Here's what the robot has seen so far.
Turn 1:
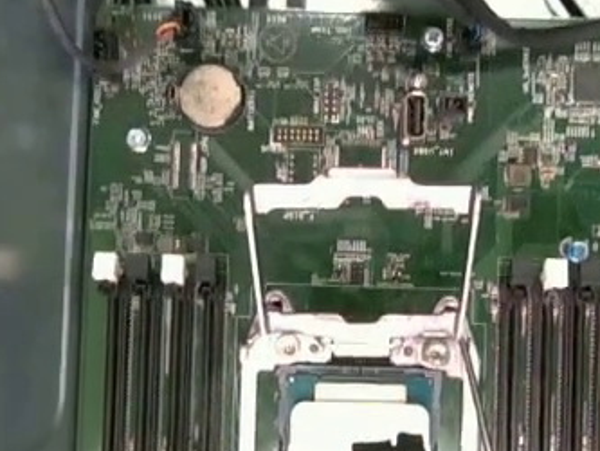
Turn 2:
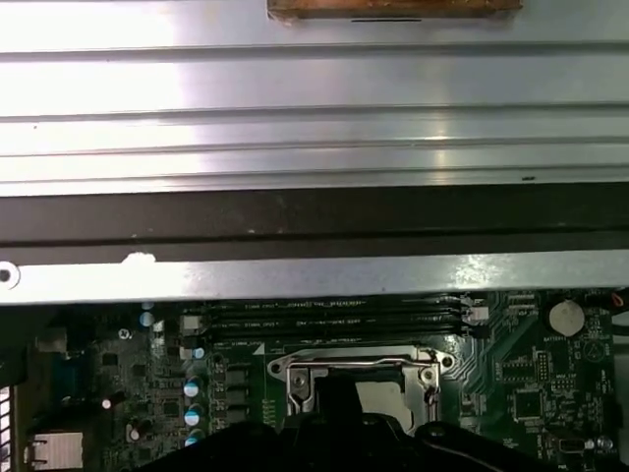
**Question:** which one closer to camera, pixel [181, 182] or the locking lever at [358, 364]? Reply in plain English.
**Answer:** Of the two, pixel [181, 182] and the locking lever at [358, 364], the one nearest the camera is the locking lever at [358, 364].

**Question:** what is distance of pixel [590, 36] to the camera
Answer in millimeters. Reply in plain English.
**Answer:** Pixel [590, 36] sits 243 mm from the camera.

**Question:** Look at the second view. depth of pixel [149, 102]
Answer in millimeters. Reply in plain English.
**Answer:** Pixel [149, 102] appears at a camera distance of 238 mm.

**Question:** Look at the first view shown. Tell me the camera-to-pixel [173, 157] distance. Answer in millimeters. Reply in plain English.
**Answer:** The camera is separated from pixel [173, 157] by 234 mm.

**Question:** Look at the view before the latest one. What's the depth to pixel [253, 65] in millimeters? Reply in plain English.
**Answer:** Pixel [253, 65] appears at a camera distance of 232 mm.

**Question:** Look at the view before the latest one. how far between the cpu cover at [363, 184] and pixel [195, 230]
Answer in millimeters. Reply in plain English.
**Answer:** distance from the cpu cover at [363, 184] to pixel [195, 230] is roughly 56 mm

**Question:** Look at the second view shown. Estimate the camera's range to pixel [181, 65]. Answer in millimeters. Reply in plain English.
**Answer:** Looking through the camera, pixel [181, 65] is about 238 mm away.

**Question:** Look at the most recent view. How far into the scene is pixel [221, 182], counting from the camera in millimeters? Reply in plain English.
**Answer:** Pixel [221, 182] has a depth from the camera of 245 mm.

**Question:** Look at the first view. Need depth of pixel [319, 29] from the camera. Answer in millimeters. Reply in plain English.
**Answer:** Along the camera's viewing axis, pixel [319, 29] is 230 mm out.

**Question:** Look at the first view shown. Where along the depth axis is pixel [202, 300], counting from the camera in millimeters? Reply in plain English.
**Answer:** Pixel [202, 300] appears at a camera distance of 229 mm.

